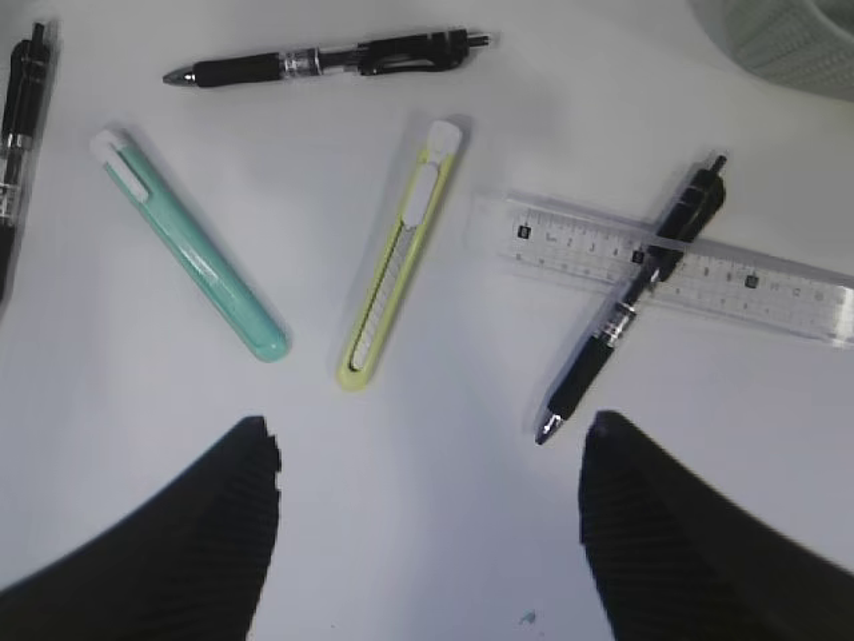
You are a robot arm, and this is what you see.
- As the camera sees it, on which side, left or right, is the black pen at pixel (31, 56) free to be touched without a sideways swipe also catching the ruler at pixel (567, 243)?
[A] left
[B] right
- [A] left
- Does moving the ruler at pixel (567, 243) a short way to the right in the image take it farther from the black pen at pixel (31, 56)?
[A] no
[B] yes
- [B] yes
